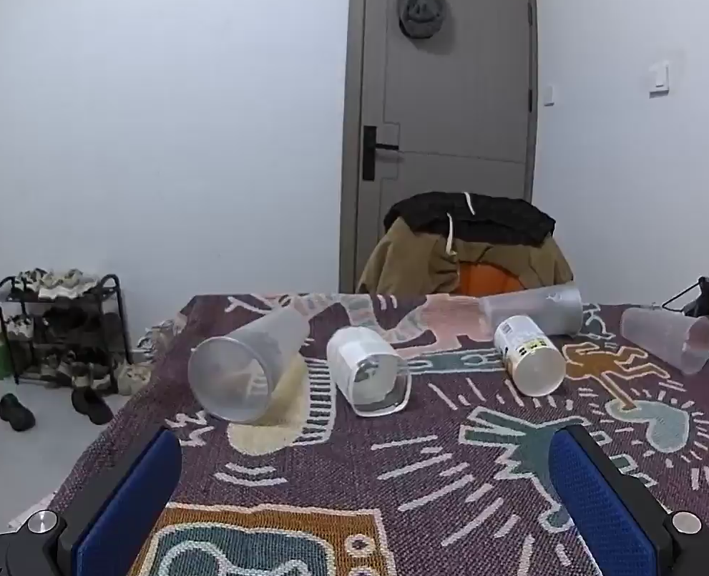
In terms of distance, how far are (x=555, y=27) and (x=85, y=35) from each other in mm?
2071

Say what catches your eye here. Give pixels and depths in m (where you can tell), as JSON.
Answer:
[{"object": "clear cup", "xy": [668, 338]}, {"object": "short white cup", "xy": [368, 373], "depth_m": 0.411}, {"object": "yellow label", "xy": [530, 354], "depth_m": 0.438}, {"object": "tall frosted cup", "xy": [244, 365], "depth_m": 0.382}, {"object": "patterned cloth", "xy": [430, 516], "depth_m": 0.284}]

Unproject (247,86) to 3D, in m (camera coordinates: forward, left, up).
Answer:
(1.651, 0.442, 0.834)

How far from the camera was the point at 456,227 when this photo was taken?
1.23m

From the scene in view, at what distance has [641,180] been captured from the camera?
114.5 cm

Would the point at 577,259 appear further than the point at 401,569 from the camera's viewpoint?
Yes

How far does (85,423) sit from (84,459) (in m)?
1.55

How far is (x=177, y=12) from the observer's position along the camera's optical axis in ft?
4.96

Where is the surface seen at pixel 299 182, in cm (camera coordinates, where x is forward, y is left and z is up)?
(179.4, 23.0, 43.8)

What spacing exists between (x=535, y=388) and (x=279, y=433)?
10.93 inches

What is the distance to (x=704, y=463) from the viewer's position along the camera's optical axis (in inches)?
11.81

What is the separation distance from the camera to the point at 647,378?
48.2cm

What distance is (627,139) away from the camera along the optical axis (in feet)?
3.92

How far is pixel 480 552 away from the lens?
24.8cm

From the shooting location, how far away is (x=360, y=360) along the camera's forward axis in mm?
404

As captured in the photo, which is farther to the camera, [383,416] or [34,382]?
[34,382]

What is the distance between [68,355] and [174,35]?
1.48m

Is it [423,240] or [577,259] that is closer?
[423,240]
